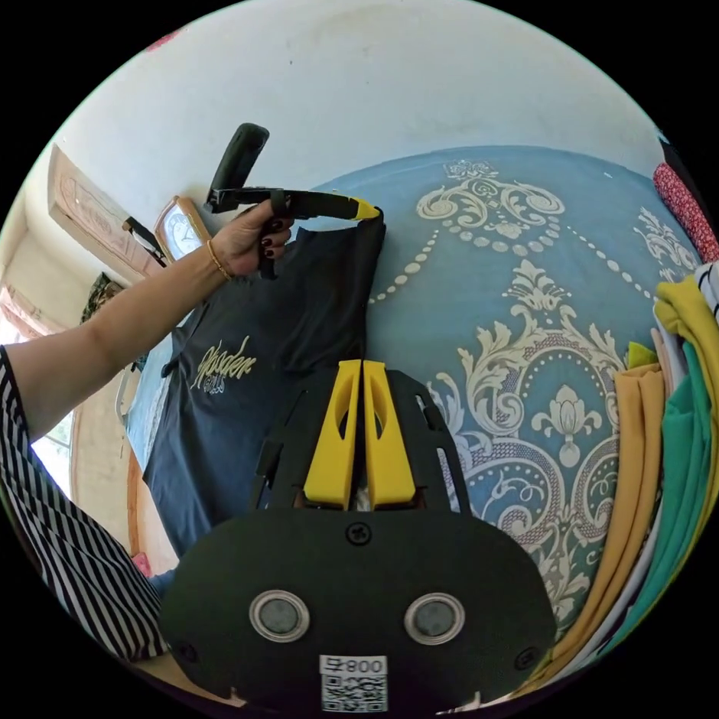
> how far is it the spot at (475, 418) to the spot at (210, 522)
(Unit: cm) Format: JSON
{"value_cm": 36.7}
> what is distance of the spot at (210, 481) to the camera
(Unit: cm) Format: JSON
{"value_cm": 24.0}
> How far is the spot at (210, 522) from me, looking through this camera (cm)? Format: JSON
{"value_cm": 20.9}
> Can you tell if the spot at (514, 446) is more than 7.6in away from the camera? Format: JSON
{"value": false}
